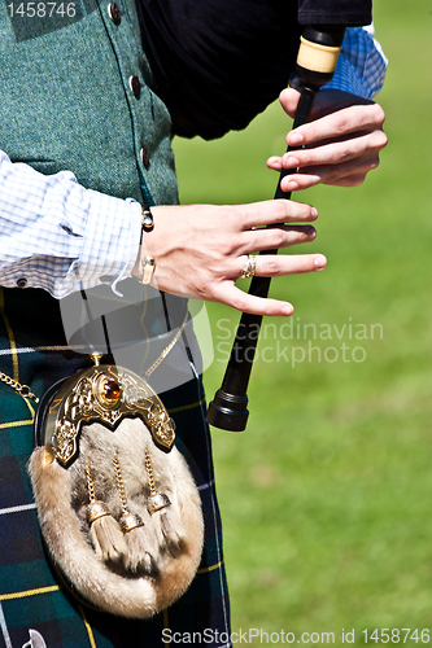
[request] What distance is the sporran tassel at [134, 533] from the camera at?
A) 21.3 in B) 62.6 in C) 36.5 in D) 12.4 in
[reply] C
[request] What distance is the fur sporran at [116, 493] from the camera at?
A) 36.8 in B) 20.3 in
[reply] A
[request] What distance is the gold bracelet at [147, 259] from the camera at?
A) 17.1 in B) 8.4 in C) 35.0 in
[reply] C
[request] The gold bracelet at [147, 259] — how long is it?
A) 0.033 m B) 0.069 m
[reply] B
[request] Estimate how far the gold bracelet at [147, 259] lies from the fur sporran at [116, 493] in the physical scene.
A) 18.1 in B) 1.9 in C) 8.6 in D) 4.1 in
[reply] C
